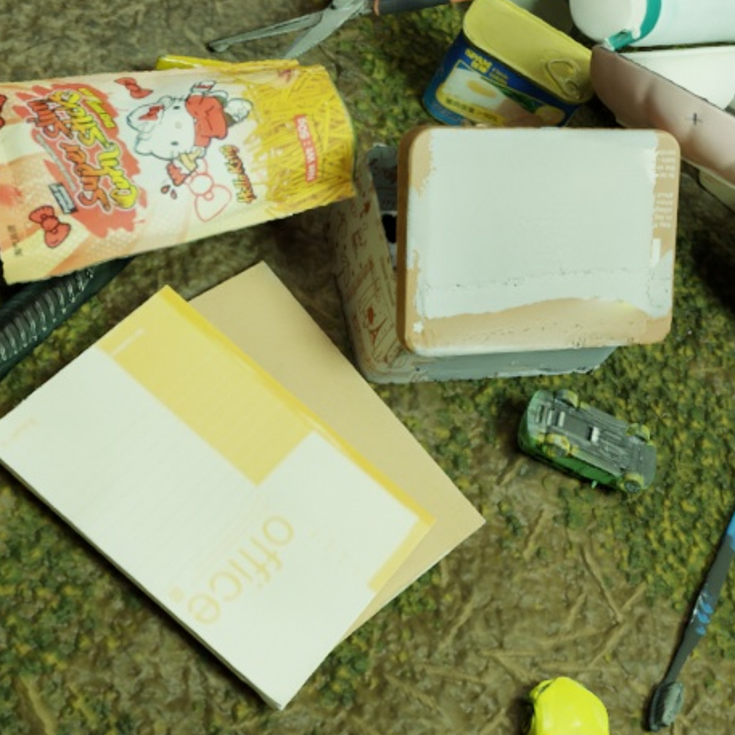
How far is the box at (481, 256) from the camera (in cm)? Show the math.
Opposite edges: (333, 253), (675, 253)
Physical span ≈ 20.5 cm
Span in pixels = 675 - 333 = 342 px
Focal length ≈ 1480 px
Depth = focal length * physical span / span in pixels = 1480 * 20.5 / 342 = 88.7 cm
